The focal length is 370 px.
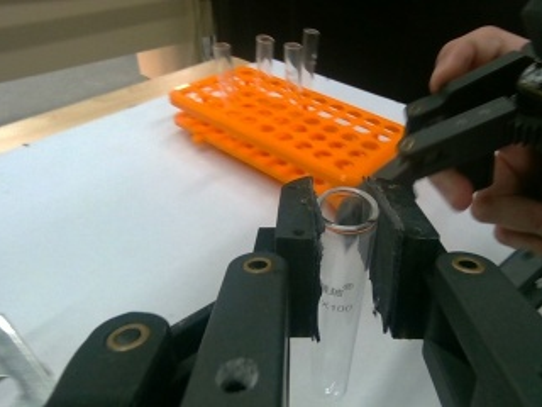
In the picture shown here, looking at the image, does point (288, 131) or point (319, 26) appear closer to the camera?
point (288, 131)

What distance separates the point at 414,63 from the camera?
3.366 feet

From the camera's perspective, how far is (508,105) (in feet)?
0.46

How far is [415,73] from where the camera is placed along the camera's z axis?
1034 mm

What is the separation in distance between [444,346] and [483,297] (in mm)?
18

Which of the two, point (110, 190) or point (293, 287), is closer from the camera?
point (293, 287)

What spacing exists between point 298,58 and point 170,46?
178.0 centimetres

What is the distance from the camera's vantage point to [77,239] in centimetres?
30.9

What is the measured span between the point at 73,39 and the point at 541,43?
1.68 meters

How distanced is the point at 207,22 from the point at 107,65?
958 millimetres

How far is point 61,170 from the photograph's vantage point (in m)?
0.38

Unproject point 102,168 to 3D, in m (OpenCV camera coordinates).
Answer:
(-0.168, -0.035, 0.385)

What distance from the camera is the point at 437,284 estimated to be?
7.0cm

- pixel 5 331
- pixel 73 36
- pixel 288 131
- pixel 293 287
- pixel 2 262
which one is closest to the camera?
pixel 293 287

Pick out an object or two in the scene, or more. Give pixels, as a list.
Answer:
- clear glass test tube (342, 289)

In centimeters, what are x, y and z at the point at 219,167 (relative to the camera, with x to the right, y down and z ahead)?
(-5.3, -3.8, 39.0)

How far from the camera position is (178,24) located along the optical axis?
1720 millimetres

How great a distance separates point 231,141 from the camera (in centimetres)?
39.2
